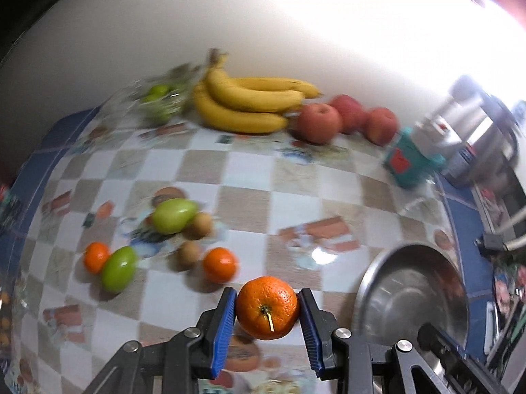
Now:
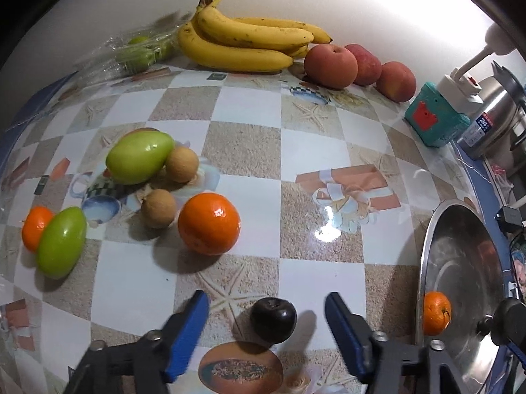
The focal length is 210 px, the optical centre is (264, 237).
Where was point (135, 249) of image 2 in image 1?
[172, 277]
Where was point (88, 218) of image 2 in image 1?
[136, 253]
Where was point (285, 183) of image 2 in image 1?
[270, 236]
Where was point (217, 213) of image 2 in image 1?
[224, 261]
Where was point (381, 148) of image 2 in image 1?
[351, 199]
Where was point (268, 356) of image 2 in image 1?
[252, 346]
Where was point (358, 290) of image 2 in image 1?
hidden
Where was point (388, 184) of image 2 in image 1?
[351, 231]
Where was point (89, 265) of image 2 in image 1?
[138, 285]
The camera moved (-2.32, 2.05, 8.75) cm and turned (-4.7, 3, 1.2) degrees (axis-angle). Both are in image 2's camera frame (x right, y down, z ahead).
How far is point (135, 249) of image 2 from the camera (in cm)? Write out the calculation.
In image 1: (172, 277)
Lens distortion: too large to triangulate
Depth ~ 12.8 cm
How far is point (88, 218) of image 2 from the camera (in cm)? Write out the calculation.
In image 1: (136, 253)
Lens distortion: too large to triangulate
Depth ~ 12.8 cm
